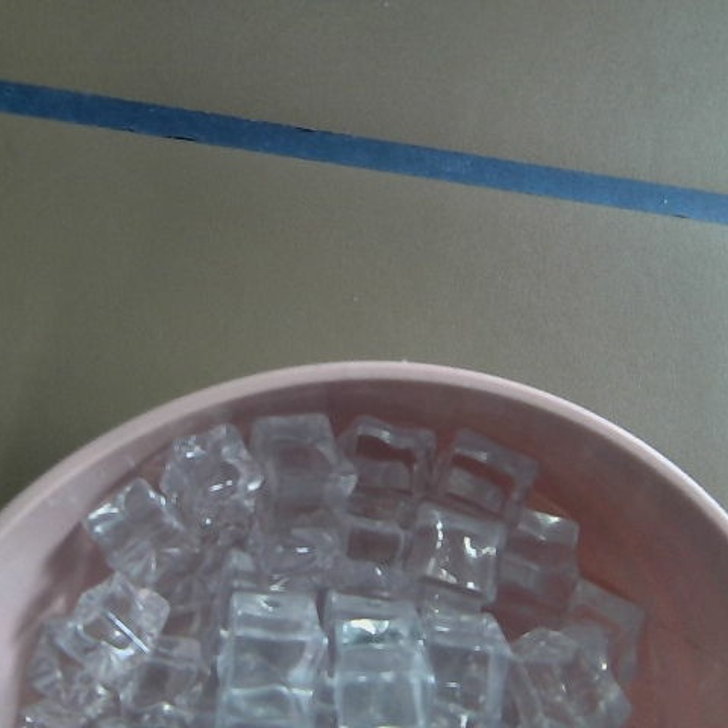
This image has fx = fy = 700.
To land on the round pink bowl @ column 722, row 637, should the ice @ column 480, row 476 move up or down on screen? Down.
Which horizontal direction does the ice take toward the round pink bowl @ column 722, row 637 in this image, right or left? Right.
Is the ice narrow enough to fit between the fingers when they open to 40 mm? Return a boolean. True
